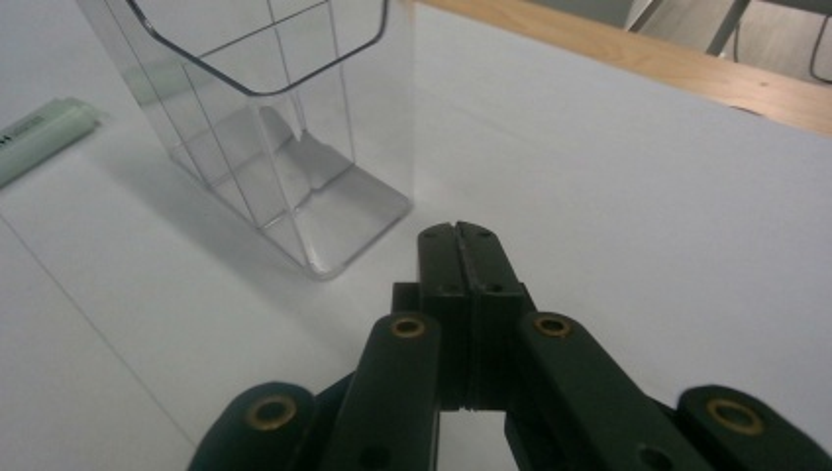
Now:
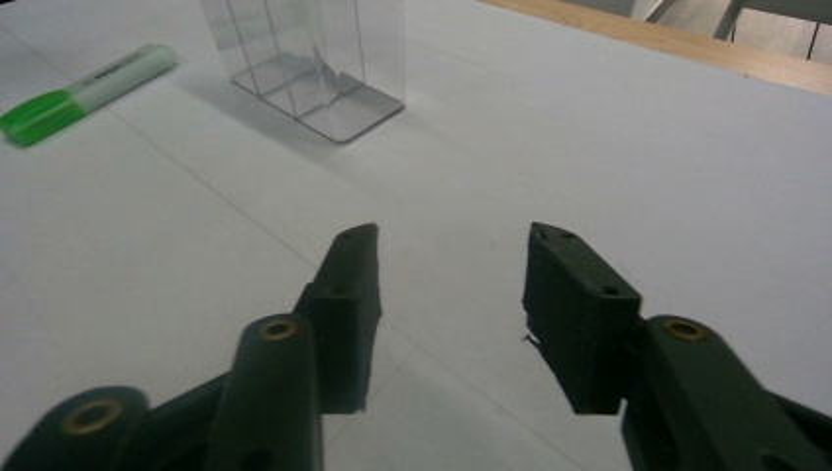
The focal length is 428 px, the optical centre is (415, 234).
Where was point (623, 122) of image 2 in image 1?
[711, 236]
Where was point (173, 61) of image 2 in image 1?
[93, 121]
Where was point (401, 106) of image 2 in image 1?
[407, 207]
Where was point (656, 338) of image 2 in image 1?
on the gripper
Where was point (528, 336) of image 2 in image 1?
out of view
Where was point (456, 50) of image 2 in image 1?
[473, 106]
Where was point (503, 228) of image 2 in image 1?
hidden
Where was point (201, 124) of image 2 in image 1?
[123, 234]
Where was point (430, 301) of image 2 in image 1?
out of view
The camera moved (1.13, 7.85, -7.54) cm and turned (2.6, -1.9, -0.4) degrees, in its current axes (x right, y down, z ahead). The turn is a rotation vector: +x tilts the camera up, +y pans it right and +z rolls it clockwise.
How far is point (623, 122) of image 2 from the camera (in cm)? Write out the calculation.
Same point in image 1: (711, 236)
Lens distortion: small
Without the rotation = (711, 236) rotated by (-2.6, 1.9, 0.4) degrees = (733, 258)
Disparity in y = 258 - 122 = 136 px
Pixels from centre = 258 - 234 = 24 px
Depth = (focal length * move down - pixels from centre * move ahead) / disparity = (428 * 7.85 - 24 * (-7.54)) / 136 = (3359.8 - (-180.96)) / 136 = 3540.76 / 136 = 26.0 cm
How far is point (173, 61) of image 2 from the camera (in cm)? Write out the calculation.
Same point in image 1: (93, 121)
Lens distortion: small
Without the rotation = (93, 121) rotated by (-2.6, 1.9, 0.4) degrees = (119, 142)
Disparity in y = 142 - 61 = 81 px
Pixels from centre = 142 - 234 = -92 px
Depth = (focal length * move down - pixels from centre * move ahead) / disparity = (428 * 7.85 - (-92) * (-7.54)) / 81 = (3359.8 - 693.68) / 81 = 2666.12 / 81 = 32.9 cm
